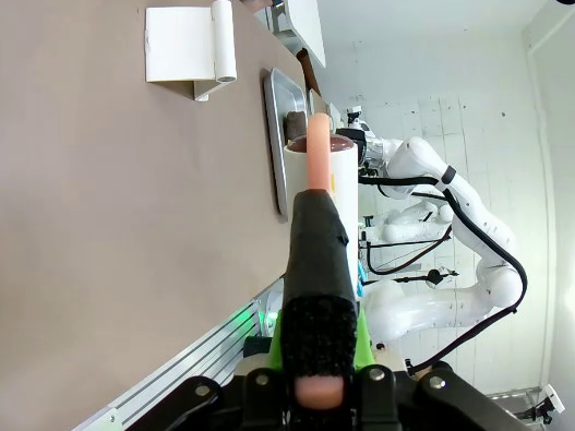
Let me check the distance from the point at <441, 56> to the point at <48, 380>.
(A) 3.95 m
(B) 2.29 m
(A) 3.95 m
how far past the point at <48, 380> is the point at <534, 380>, depth-wise
(A) 5.71 m
(B) 3.05 m
(C) 10.66 m
(B) 3.05 m
Let me know whether the point at <441, 56> is farther from the camera than 7 m.
(A) No
(B) Yes
(A) No
Determine whether the point at <112, 152> or the point at <489, 357> is closer to the camera.
(A) the point at <112, 152>
(B) the point at <489, 357>
(A) the point at <112, 152>
Compared with the point at <416, 62>, is the point at <2, 385> closer to the camera?
(A) No
(B) Yes
(B) Yes
I need the actual distance from the point at <416, 62> to the point at <489, 357>, not the on-screen one.
(A) 0.68 m
(B) 3.04 m
(C) 0.32 m
(D) 1.44 m
(B) 3.04 m
Distance between the point at <2, 385> and the point at <534, 380> please
(A) 4.45 m
(B) 8.26 m
(C) 28.38 m
(D) 15.31 m
(A) 4.45 m
